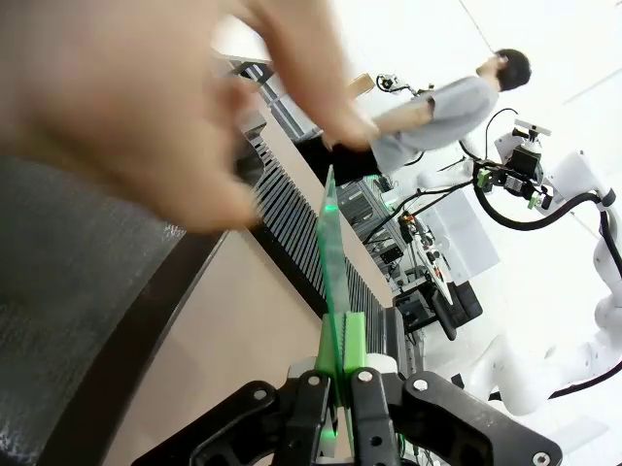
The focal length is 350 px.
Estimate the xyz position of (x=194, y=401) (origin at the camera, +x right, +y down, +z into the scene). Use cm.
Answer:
(-9.1, 12.8, 24.6)

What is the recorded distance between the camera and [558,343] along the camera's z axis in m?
0.681

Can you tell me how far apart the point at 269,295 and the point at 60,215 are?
25.7 cm

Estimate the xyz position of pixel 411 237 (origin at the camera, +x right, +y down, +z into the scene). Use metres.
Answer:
(0.704, -0.006, 2.394)

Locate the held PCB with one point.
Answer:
(330, 252)

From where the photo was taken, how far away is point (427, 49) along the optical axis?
316.3cm

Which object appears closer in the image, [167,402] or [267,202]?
[167,402]

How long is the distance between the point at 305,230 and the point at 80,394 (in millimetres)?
420

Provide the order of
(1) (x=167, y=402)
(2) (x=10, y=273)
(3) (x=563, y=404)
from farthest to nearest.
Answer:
(3) (x=563, y=404), (1) (x=167, y=402), (2) (x=10, y=273)

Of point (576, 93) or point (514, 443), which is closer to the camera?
point (514, 443)

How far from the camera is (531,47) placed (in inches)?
113.79

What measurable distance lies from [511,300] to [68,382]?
3793 mm

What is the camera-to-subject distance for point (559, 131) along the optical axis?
3.278 m

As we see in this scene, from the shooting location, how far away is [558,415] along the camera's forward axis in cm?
174.6

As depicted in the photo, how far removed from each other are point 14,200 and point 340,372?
0.240 meters

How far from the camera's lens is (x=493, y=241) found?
83.82 inches

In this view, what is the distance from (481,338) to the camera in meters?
3.108

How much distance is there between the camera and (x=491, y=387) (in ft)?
2.339
